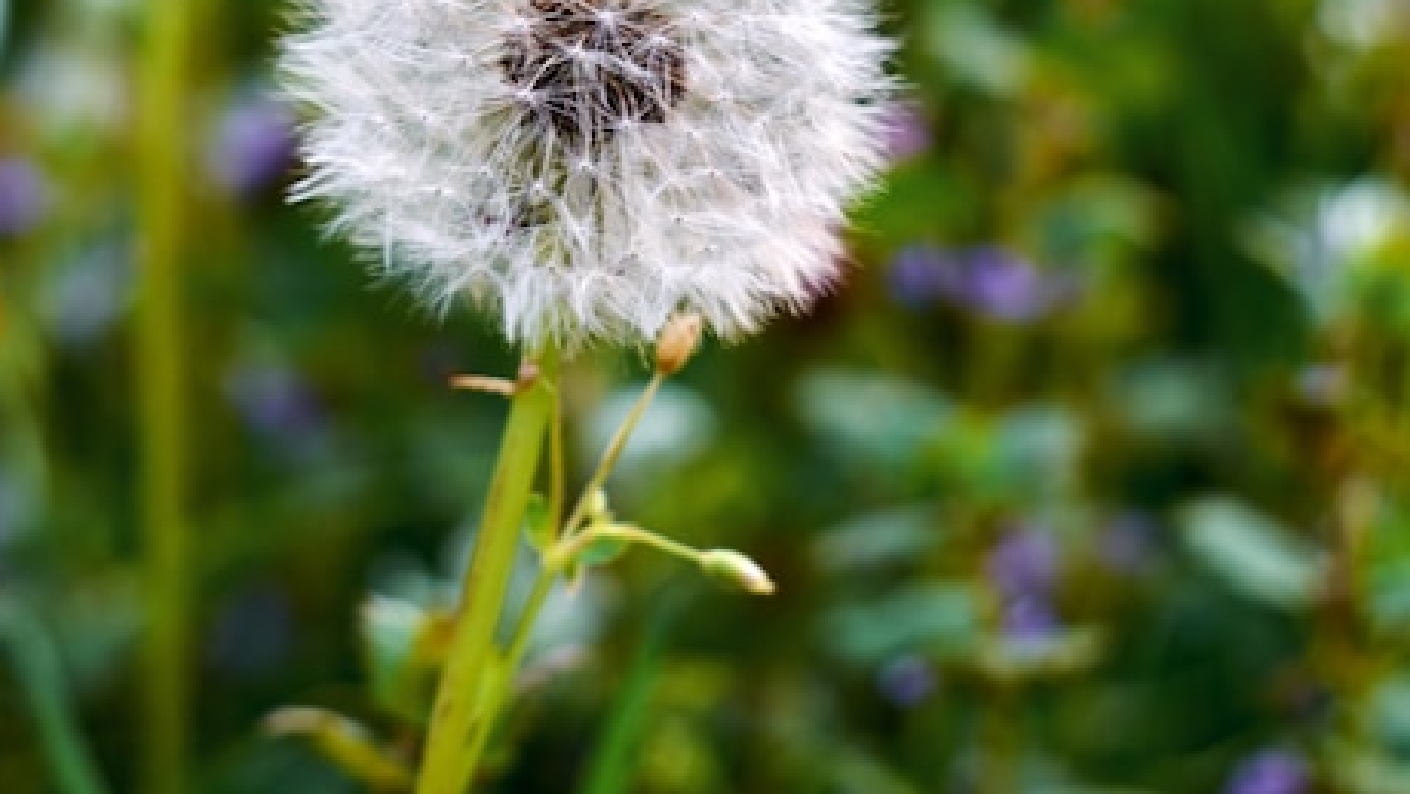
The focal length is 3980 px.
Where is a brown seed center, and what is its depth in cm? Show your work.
Position in the image: (593, 65)
Endpoints: (504, 59), (682, 72)
Span in pixels = √((682 - 504)² + (72 - 59)²) = 178 px
Actual span ≈ 1.3 cm
Distance from the camera = focal length × actual span / span in pixels = 3980 × 1.3 / 178 = 29.1 cm
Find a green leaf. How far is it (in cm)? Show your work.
Position in the image: (1255, 553)
Endpoints: (1181, 513), (1322, 590)
Span in pixels = √((1322 - 1181)² + (590 - 513)²) = 161 px
Actual span ≈ 1.5 cm
Distance from the camera = focal length × actual span / span in pixels = 3980 × 1.5 / 161 = 37.1 cm
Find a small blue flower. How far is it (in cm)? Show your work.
Position in the image: (1006, 286)
Endpoints: (960, 274), (1062, 298)
Span in pixels = √((1062 - 960)² + (298 - 274)²) = 105 px
Actual span ≈ 1.1 cm
Distance from the camera = focal length × actual span / span in pixels = 3980 × 1.1 / 105 = 41.7 cm
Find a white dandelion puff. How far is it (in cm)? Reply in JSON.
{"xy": [586, 75], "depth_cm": 28.2}
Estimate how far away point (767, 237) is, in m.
0.281
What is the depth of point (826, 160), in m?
0.287
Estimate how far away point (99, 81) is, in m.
0.483
